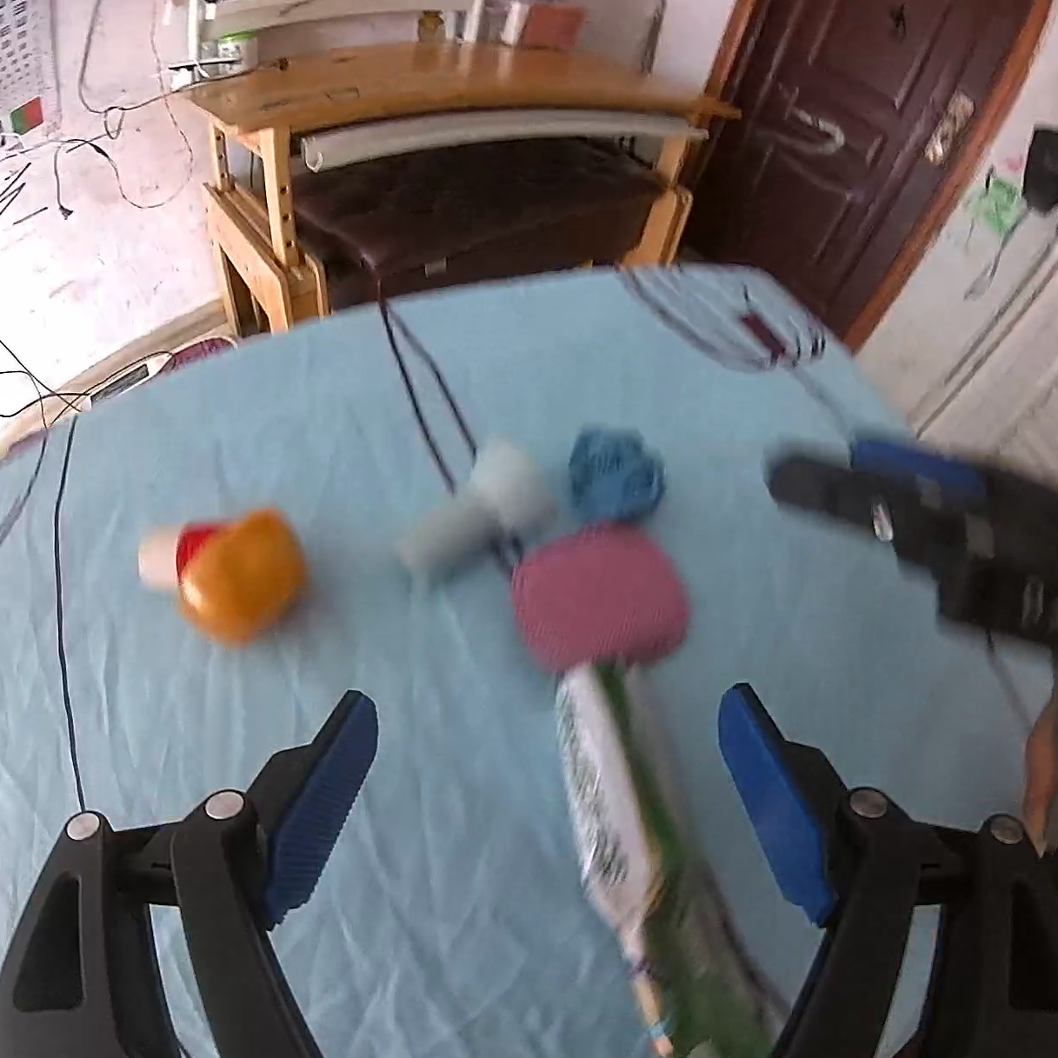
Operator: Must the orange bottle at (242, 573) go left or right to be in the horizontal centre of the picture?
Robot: right
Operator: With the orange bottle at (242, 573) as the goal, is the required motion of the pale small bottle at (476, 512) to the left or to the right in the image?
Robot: left
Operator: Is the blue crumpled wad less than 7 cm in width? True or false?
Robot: true
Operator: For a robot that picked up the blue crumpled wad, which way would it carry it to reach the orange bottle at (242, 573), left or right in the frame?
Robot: left
